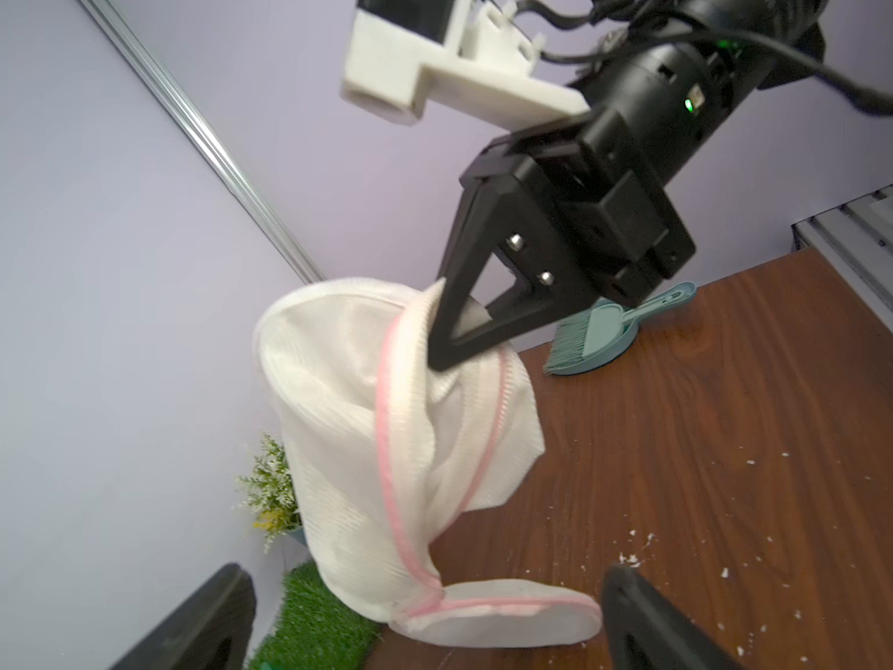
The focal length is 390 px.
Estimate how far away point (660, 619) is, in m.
0.073
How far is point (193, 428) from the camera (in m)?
0.548
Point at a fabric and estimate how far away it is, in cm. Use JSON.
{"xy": [410, 444], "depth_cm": 16.0}
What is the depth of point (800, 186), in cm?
47.7
